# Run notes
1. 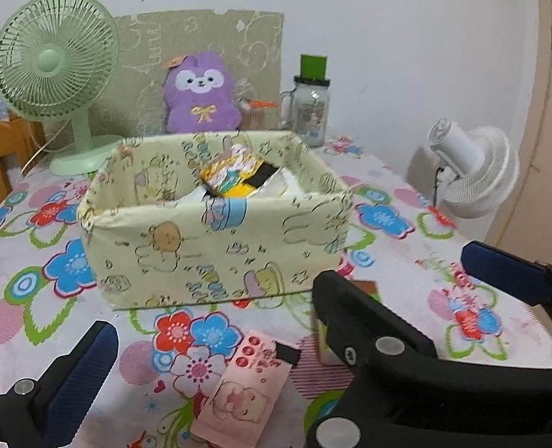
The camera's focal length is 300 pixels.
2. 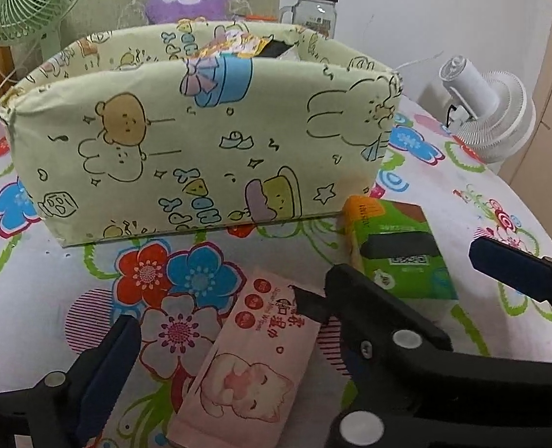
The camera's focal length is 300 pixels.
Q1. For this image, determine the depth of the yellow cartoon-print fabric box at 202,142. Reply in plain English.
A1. Depth: 12.4 cm.

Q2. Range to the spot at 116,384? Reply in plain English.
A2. About 7.2 cm.

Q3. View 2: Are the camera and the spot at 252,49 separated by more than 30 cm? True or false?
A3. False.

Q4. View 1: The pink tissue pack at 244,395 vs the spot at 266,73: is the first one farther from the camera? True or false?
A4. False.

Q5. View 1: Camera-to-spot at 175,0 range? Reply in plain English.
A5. It's roughly 47.0 cm from the lens.

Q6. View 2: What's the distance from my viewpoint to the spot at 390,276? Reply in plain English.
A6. Looks like 13.3 cm.

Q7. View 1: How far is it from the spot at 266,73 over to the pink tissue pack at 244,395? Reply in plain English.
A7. Best guess: 63.7 cm.

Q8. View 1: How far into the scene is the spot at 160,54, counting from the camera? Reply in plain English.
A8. Roughly 52.8 cm from the viewpoint.

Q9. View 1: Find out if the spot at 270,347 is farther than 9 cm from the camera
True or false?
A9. True.

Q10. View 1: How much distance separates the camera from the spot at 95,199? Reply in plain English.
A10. It's about 19.0 cm away.

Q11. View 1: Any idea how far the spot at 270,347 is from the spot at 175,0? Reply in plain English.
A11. Estimated: 64.7 cm.

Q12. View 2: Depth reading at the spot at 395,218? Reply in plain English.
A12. I'd estimate 16.3 cm.

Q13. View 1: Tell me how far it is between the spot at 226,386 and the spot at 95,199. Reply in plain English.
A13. Looks like 16.0 cm.

